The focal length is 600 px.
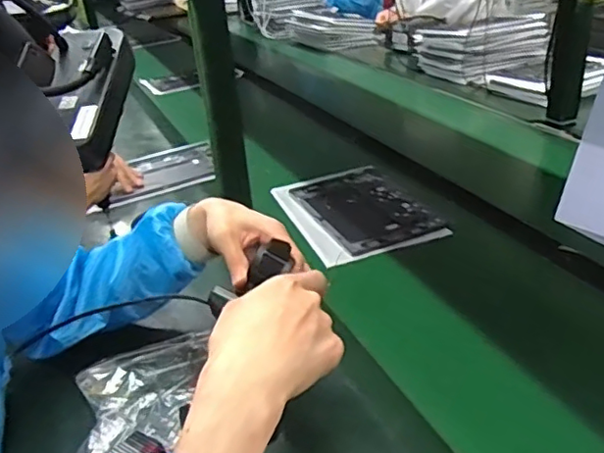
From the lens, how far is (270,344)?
1.343 feet

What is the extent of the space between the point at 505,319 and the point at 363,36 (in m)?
1.355

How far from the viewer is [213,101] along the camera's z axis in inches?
33.55

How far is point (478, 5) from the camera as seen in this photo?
205.2cm

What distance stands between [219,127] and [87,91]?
520 mm

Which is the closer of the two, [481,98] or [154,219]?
[154,219]

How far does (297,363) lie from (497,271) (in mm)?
569

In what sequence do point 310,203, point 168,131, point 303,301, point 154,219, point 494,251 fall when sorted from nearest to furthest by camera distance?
point 303,301, point 154,219, point 494,251, point 310,203, point 168,131

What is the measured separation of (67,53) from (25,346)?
1.401 feet

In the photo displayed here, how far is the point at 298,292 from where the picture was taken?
45.3cm

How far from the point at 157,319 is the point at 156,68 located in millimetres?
1723

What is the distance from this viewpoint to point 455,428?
0.637 metres

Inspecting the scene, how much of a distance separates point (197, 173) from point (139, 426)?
2.036ft

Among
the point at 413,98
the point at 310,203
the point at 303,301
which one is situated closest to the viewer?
the point at 303,301

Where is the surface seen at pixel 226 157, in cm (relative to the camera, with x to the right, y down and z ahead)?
(-11.1, -10.2, 89.4)

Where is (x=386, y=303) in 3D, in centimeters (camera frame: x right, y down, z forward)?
(10.4, 9.4, 73.9)

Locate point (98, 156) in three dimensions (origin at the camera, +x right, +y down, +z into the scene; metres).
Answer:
(-0.119, -0.041, 0.352)

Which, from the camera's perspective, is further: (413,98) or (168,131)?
(413,98)

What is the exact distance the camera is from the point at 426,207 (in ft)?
3.139

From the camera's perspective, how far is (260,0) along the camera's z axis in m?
2.357

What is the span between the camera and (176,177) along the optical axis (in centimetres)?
114.1

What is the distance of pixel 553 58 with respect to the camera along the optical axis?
115.3cm

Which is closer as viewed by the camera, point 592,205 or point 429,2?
point 592,205
